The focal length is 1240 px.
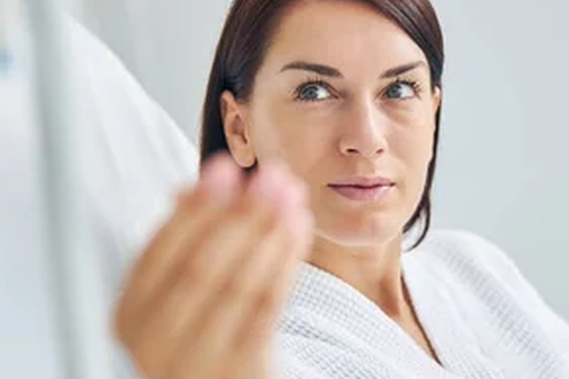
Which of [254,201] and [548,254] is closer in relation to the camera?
[254,201]

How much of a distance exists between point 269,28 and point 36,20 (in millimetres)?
860

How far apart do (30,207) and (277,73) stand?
29 cm

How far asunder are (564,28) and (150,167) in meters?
0.85

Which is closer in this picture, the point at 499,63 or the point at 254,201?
the point at 254,201

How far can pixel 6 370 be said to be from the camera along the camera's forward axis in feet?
3.88

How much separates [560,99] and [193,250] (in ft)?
4.94

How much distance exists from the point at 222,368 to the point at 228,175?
10 cm

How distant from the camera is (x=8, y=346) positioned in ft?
3.91

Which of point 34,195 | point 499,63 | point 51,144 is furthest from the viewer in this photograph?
point 499,63

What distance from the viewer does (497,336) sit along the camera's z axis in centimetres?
153

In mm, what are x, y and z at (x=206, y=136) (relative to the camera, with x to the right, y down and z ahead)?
(-89, -61, 1457)

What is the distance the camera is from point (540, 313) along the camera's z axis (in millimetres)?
1602

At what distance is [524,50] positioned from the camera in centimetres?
202

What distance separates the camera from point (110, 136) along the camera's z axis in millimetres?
1455

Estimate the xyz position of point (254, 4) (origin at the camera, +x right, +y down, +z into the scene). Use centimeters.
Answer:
(-3, -20, 136)

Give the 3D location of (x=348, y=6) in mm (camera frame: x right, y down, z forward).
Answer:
(68, -196, 1336)

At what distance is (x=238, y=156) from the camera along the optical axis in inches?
55.5

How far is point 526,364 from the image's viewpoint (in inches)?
59.2

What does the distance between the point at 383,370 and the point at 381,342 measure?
6cm

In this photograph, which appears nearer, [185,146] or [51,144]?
[51,144]

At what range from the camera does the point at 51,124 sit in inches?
19.8

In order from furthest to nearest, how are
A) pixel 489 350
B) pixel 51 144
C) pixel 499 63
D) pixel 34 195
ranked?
pixel 499 63 → pixel 489 350 → pixel 34 195 → pixel 51 144
